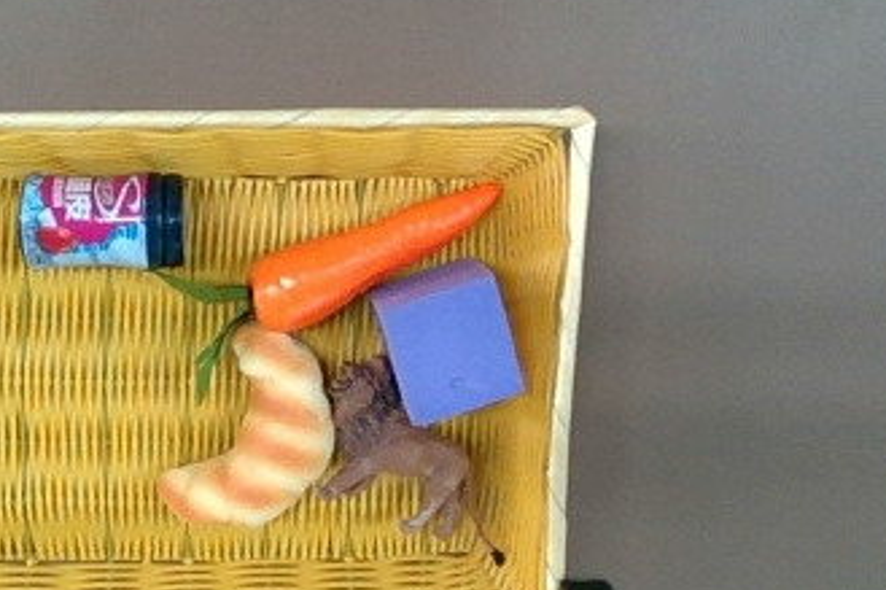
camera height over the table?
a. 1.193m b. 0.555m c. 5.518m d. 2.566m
b
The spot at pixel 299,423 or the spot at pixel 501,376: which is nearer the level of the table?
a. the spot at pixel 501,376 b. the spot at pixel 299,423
b
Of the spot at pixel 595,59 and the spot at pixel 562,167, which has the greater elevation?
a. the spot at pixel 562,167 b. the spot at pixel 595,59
a
